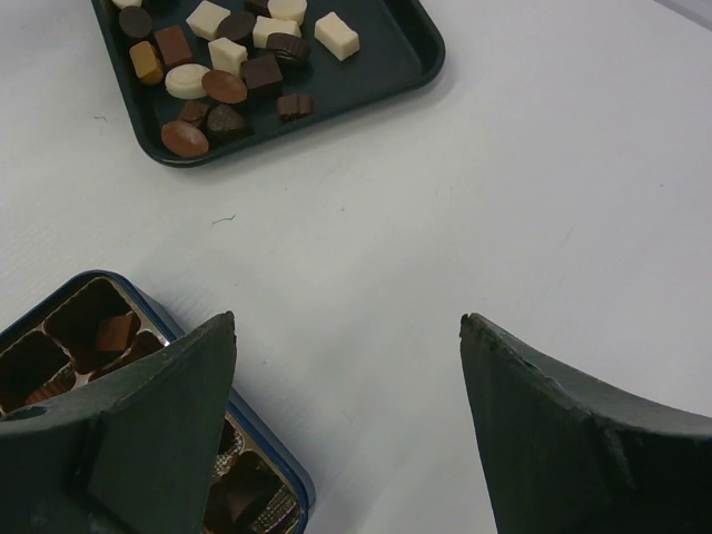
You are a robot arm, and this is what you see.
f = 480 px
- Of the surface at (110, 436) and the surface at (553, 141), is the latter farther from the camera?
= Yep
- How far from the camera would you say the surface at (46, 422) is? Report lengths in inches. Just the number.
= 2.7
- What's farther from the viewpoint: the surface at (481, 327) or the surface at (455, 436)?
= surface at (455, 436)
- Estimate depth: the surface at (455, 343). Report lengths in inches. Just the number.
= 12.3
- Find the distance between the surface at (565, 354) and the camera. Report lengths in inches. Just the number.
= 12.3
